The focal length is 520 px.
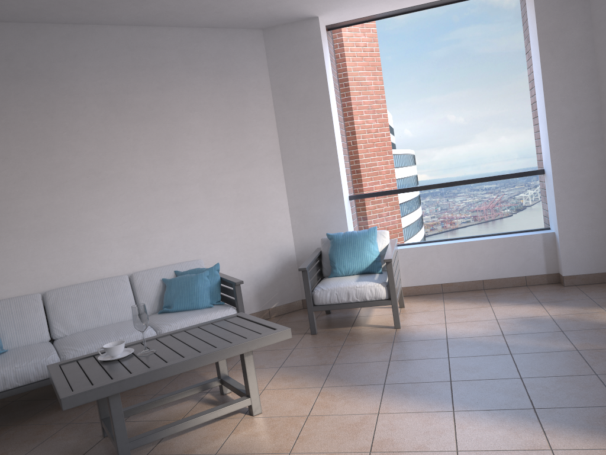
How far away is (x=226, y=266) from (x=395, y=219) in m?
1.83

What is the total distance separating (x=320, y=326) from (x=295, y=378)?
1235 mm

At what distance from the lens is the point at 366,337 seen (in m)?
4.26

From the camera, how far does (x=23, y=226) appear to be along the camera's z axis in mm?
4210

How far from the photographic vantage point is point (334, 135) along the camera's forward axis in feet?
17.3

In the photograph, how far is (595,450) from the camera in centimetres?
224

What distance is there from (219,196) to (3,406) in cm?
246

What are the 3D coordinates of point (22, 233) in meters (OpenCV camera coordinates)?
(-2.25, 0.05, 4.21)

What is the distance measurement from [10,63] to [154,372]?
9.74 feet

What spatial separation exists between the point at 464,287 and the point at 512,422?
9.14 feet

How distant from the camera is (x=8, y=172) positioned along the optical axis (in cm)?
416

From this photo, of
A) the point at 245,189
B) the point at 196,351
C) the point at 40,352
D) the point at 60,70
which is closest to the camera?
the point at 196,351

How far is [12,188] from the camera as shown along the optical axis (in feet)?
13.7

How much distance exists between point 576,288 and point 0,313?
485cm

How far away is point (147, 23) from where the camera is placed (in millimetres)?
4646

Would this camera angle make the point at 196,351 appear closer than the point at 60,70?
Yes

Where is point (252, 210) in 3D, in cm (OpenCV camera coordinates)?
(-50, -17, 525)

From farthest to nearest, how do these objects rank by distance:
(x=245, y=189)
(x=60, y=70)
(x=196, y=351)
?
(x=245, y=189)
(x=60, y=70)
(x=196, y=351)

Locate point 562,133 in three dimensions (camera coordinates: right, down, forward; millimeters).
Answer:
(2359, -858, 4771)

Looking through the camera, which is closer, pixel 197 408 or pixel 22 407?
pixel 197 408

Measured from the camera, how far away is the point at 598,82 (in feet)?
15.3

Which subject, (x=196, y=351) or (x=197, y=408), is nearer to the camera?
(x=196, y=351)

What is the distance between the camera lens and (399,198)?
18.1 feet
